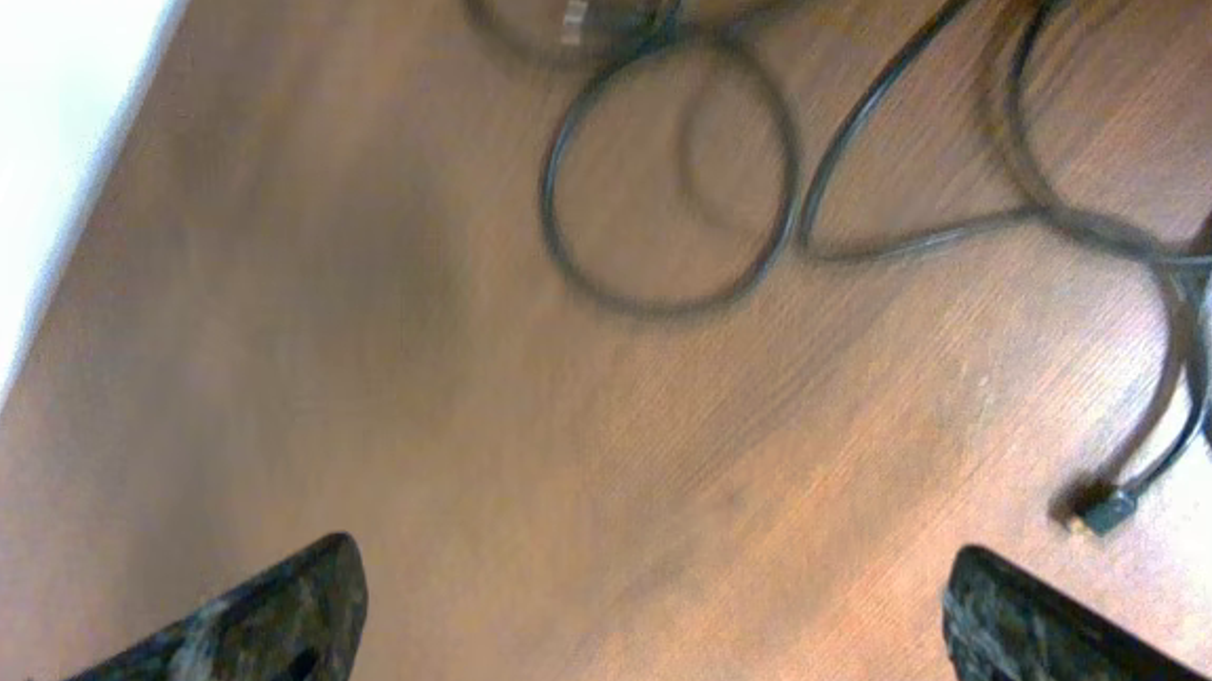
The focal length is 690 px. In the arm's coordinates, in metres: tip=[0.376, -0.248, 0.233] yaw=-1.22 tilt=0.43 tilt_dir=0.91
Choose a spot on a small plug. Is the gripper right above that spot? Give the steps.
Small plug: pixel (1103, 513)
Going straight down, the gripper lands at: (783, 374)
Gap right in the image ~ 0.140 m
Gap up in the image ~ -0.057 m
Image right, in the arm's axes = (cos(yaw), sin(yaw)) = (cos(-1.22), sin(-1.22)) = (0.344, -0.939)
Image up, in the arm's axes = (-sin(yaw), cos(yaw)) = (0.939, 0.344)
Move = gap right * image right + gap up * image up = 0.140 * (0.344, -0.939) + (-0.057) * (0.939, 0.344) = (-0.005, -0.151) m
New position = tip + move = (0.376, -0.248) + (-0.005, -0.151) = (0.371, -0.399) m
Distance to move = sqrt((-0.005)**2 + (-0.151)**2) = 0.151 m
Lined up (within 0.02 m)? 0.151 >= 0.02, so no
